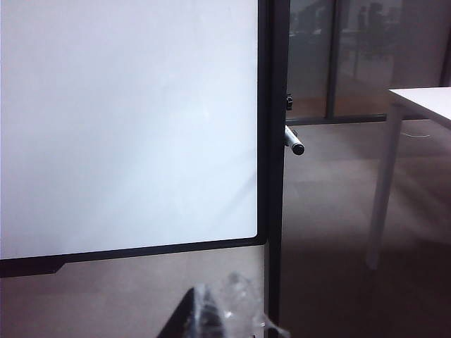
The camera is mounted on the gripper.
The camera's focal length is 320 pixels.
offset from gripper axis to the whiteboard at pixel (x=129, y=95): Left 13 centimeters, down 6 centimeters
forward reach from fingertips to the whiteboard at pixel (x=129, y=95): 35 centimeters
